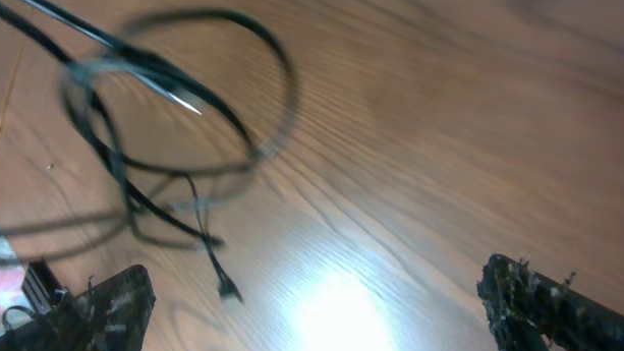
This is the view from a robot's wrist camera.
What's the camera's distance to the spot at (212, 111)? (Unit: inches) 16.6 in.
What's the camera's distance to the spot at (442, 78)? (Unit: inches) 11.3 in.
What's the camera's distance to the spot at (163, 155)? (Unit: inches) 18.4 in.
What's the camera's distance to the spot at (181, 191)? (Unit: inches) 17.5 in.
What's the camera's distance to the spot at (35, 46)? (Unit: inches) 27.4 in.
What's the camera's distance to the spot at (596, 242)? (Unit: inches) 9.1 in.
